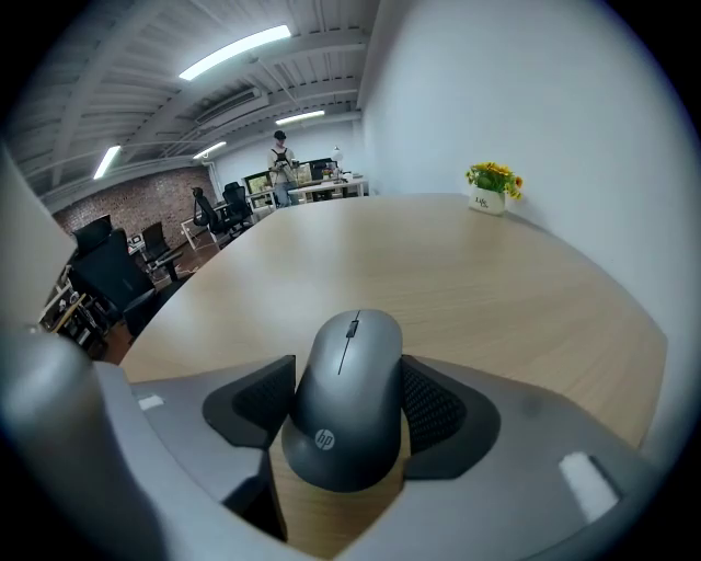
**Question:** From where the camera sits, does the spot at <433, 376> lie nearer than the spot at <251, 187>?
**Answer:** yes

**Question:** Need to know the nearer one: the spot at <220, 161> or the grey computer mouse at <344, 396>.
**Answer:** the grey computer mouse at <344, 396>

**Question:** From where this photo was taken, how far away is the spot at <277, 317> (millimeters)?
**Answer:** 189 millimetres

